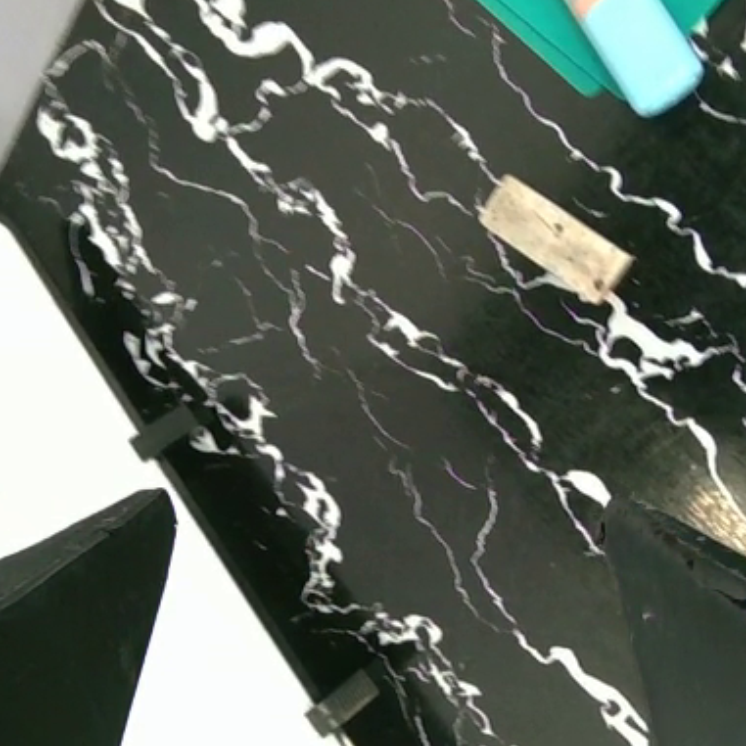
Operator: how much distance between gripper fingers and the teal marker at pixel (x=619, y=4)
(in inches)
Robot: 7.6in.
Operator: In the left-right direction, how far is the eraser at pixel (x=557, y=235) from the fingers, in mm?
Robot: 58mm to the right.
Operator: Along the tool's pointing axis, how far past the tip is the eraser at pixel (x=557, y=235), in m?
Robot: 0.143m.
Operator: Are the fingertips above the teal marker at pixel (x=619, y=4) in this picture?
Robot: No.
